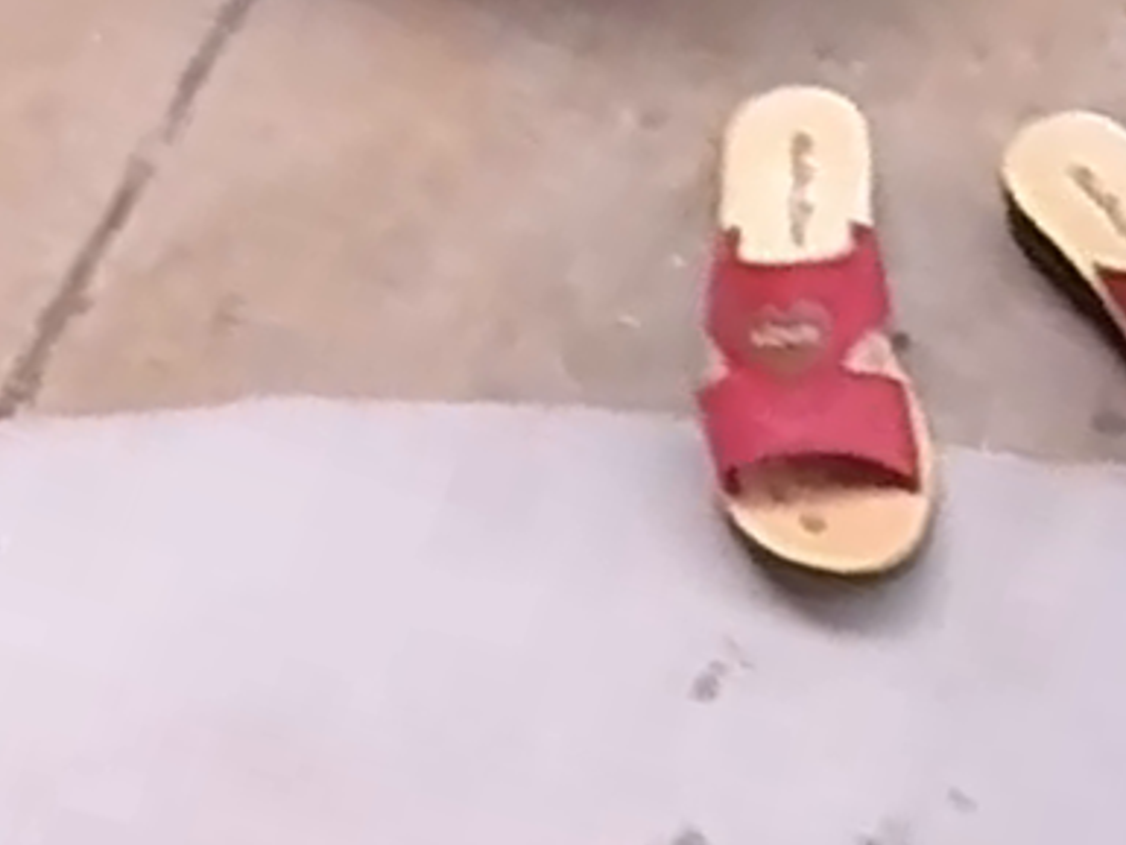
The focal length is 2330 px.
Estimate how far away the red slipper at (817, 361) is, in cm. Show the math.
Edge pixels: (750, 97), (849, 579)
Real span across the line of sight ≈ 20.5 cm
Span in pixels = √((849 - 750)² + (579 - 97)²) = 492 px
Depth = focal length · real span / span in pixels = 2330 · 20.5 / 492 = 97.1 cm
